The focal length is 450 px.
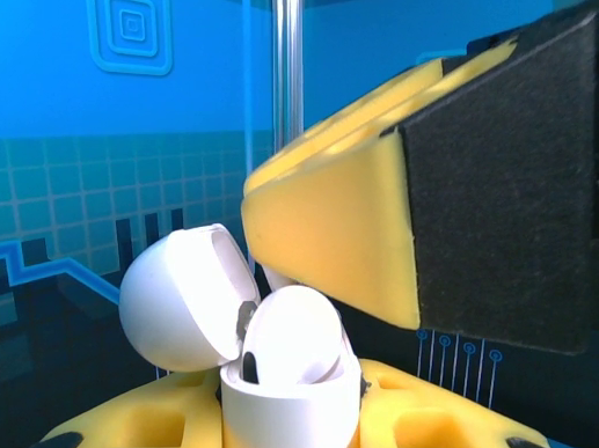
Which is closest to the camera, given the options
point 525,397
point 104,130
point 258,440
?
point 258,440

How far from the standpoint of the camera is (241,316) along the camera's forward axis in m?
0.072

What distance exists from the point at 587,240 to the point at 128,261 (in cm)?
57.7

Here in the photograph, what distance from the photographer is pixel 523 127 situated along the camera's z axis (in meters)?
0.071

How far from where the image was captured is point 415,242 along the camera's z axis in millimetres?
75

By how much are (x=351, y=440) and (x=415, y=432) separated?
0.012 m

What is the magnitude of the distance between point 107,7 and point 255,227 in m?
0.543

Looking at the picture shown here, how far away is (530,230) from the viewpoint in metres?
0.076

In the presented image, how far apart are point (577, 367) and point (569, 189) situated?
2.063 ft

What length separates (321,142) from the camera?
0.382 ft

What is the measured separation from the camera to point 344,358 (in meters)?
0.069

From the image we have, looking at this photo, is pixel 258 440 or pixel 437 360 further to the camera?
pixel 437 360

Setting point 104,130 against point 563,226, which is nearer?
point 563,226

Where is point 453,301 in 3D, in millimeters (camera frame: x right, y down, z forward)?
(26, 13, 78)

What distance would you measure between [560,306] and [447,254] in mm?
23

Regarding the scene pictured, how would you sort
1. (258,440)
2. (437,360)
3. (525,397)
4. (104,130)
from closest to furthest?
(258,440) < (104,130) < (525,397) < (437,360)

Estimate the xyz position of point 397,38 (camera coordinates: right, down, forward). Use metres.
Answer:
(0.141, -0.266, 0.647)

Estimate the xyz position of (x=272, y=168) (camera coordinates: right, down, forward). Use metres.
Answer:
(-0.007, -0.014, 0.116)

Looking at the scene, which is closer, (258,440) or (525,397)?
(258,440)

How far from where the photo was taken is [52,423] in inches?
20.83

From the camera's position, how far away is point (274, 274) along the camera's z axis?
94mm

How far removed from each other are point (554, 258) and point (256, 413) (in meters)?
0.055

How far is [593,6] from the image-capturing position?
0.077 metres
